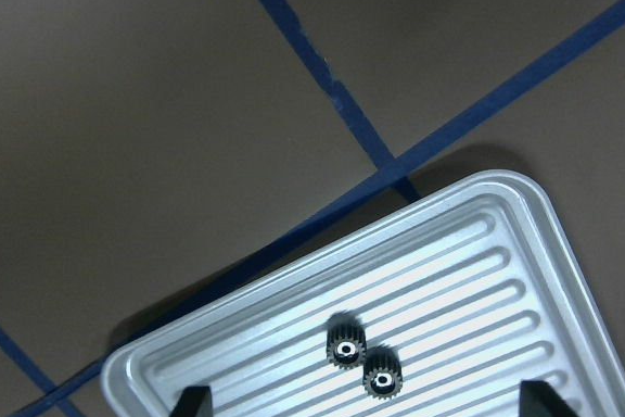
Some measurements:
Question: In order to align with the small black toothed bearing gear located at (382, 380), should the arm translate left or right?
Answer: Hmm, right.

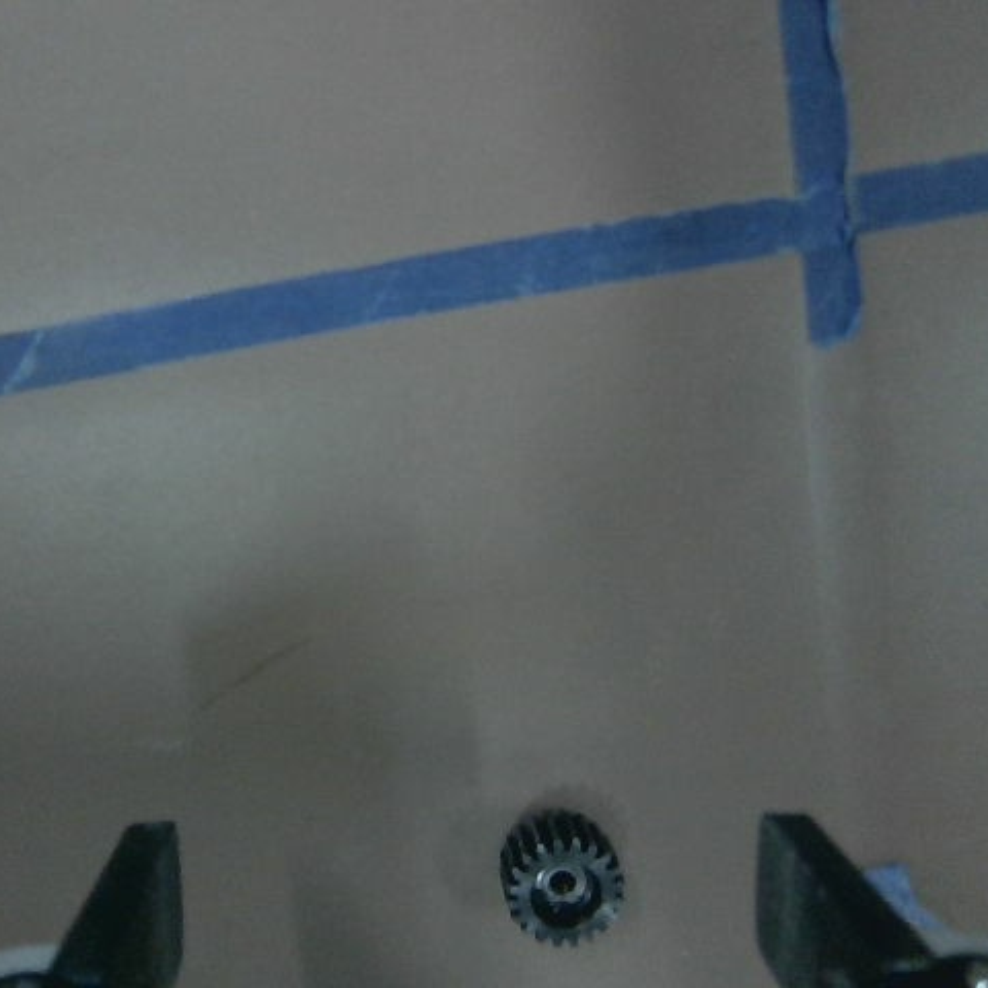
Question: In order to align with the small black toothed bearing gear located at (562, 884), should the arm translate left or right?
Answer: Hmm, right.

